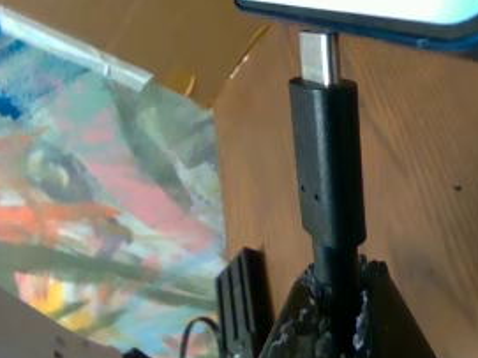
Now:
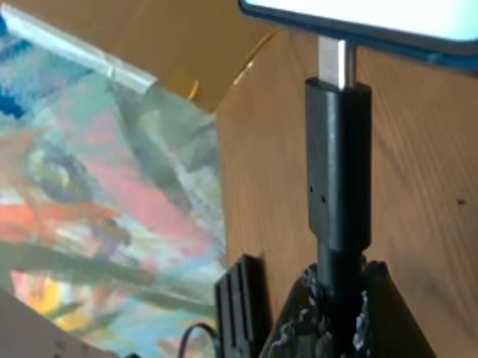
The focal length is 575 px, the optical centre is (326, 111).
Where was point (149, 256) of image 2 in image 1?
[151, 253]
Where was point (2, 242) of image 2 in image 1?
[4, 243]
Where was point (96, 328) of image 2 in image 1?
[100, 327]
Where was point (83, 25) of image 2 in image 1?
[77, 24]
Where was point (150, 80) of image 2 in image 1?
[146, 77]
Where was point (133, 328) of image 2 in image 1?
[137, 326]
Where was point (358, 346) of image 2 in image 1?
on the gripper
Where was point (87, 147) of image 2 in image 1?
[85, 146]
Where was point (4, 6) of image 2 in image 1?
out of view
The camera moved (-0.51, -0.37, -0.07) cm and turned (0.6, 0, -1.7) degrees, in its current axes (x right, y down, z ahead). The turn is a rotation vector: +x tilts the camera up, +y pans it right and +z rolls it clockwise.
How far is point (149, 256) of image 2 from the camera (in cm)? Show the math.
Match in image 1: (151, 253)
Lens distortion: small
With the camera's turn undone = (151, 253) rotated by (-0.6, 0, 1.7) degrees = (146, 254)
Parallax in x = 146 - 149 = -3 px, too small to triangulate
Estimated depth ~ 112.8 cm
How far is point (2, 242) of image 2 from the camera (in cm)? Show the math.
Match in image 1: (4, 243)
Lens distortion: small
With the camera's turn undone = (4, 243) rotated by (-0.6, 0, 1.7) degrees = (-1, 240)
Parallax in x = -1 - 2 = -3 px, too small to triangulate
Estimated depth ~ 103.8 cm
